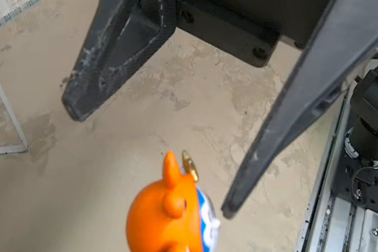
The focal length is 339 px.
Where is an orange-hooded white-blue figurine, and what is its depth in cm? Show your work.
Position in the image: (168, 229)
Edge pixels: (132, 202), (214, 247)
Span in the image = sqrt((214 - 132)^2 + (247 - 202)^2) = 94 px
Physical span: about 2.7 cm
Distance from the camera = focal length * physical span / span in the image = 339 * 2.7 / 94 = 9.7 cm
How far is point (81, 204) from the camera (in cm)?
48.2
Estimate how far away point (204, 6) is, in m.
0.162
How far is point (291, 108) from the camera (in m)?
0.102
